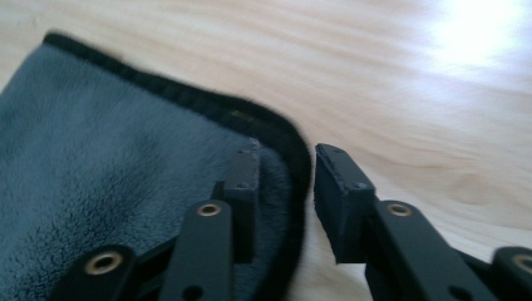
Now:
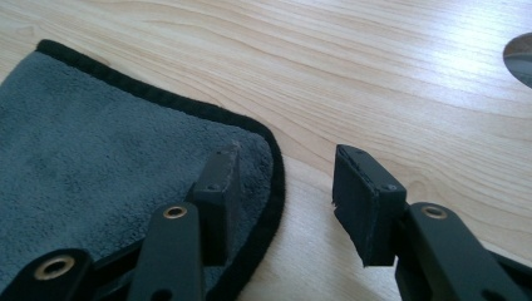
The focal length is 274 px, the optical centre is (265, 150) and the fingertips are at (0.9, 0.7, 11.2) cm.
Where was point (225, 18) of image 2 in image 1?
[243, 1]
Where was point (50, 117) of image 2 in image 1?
[62, 115]
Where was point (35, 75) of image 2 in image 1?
[44, 71]
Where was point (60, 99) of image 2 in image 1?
[72, 96]
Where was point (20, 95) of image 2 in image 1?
[30, 93]
